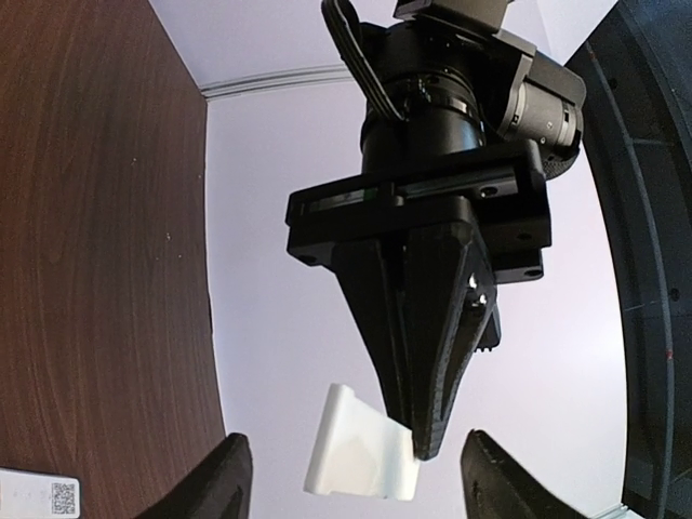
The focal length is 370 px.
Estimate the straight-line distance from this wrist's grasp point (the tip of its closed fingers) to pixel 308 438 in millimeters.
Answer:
662

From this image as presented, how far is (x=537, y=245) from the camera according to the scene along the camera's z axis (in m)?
0.131

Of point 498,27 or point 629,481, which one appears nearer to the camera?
point 498,27

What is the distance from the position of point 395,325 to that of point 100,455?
1.137ft

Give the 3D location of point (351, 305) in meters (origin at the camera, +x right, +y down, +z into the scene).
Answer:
(0.000, 0.016, 0.121)

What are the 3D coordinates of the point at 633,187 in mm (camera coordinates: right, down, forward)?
(1923, -475, 1962)

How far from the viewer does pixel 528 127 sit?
0.173 meters

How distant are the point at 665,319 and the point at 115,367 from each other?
2663 mm

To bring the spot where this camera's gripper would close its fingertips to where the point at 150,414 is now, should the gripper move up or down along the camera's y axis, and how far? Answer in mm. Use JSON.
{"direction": "down", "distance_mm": 144}

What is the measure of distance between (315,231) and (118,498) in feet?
1.215

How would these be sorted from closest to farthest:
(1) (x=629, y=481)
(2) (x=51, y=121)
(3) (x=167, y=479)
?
(2) (x=51, y=121) < (3) (x=167, y=479) < (1) (x=629, y=481)

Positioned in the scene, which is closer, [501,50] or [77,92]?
[501,50]

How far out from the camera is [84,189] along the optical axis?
1.016 feet

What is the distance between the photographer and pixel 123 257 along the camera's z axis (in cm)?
38.5

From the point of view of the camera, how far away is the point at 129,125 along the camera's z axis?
404mm

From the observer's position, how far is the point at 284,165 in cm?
76.6

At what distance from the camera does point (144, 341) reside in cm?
40.9

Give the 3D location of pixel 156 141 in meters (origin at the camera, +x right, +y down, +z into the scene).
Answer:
(-0.300, -0.178, 0.491)

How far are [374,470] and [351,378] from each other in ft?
2.108

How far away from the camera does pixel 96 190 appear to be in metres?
0.333

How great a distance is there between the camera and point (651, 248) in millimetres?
1842

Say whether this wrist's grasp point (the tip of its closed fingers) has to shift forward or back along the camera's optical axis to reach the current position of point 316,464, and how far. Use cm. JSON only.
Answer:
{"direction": "back", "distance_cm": 2.1}

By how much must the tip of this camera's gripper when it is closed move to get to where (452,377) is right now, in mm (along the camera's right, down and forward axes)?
(35, -10, 34)

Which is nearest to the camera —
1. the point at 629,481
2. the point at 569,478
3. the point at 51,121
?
the point at 51,121

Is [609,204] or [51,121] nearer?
[51,121]

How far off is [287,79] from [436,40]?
725 mm

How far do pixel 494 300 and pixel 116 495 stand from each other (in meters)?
0.397
